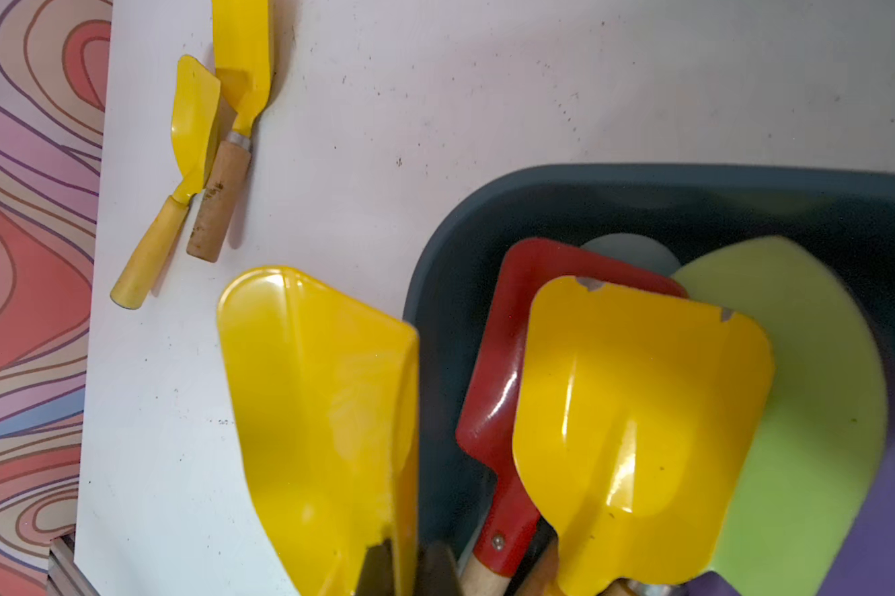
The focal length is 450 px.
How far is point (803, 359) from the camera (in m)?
0.119
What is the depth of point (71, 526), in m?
0.570
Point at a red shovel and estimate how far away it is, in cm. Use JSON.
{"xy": [540, 260], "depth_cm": 16.1}
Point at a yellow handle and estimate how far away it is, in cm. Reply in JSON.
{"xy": [150, 254], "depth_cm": 38.2}
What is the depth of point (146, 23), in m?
0.441
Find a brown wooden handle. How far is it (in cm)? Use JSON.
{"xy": [226, 182], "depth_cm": 32.2}
